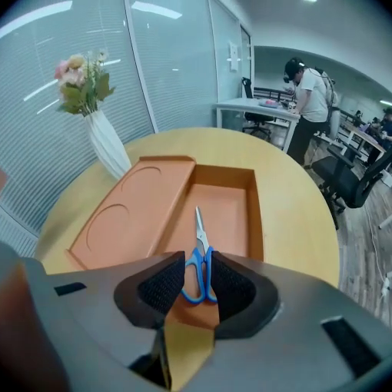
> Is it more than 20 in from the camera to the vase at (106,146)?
nope
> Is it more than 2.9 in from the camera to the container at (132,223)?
yep
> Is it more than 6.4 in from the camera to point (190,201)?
yep
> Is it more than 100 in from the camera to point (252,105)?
nope
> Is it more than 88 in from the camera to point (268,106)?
nope
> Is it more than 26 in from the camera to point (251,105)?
yep
